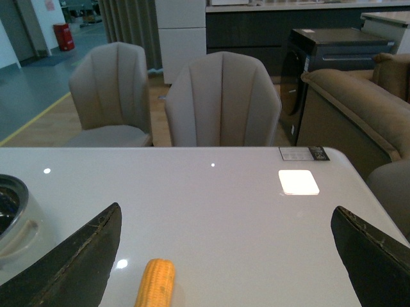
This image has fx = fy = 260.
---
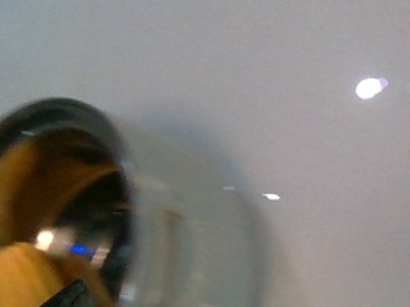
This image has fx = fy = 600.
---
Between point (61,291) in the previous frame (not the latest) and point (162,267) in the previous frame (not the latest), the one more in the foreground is point (61,291) in the previous frame (not the latest).
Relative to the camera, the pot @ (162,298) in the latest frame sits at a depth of 34.7 cm.
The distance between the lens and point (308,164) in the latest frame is 46.6 cm.
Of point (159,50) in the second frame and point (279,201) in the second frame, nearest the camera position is point (279,201) in the second frame.
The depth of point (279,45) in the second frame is 53.2 cm.
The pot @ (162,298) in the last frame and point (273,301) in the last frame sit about 12.0 cm from each other.
